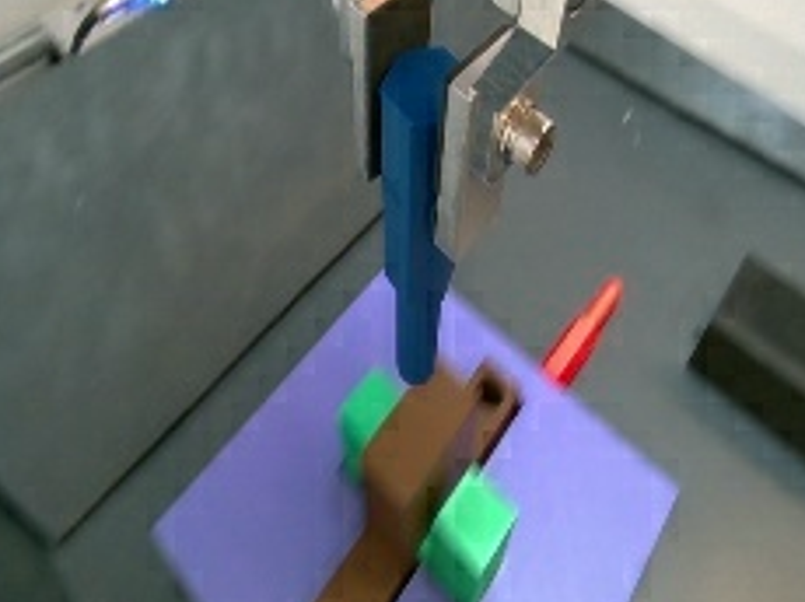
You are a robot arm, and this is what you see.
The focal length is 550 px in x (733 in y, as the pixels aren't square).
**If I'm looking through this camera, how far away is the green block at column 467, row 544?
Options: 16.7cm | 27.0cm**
27.0cm

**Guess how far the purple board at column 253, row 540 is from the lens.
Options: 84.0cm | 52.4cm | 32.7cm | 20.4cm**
32.7cm

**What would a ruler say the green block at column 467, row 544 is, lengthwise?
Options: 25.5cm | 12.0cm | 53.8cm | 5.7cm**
5.7cm

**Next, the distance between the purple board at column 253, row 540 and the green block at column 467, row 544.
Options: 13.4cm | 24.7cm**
13.4cm

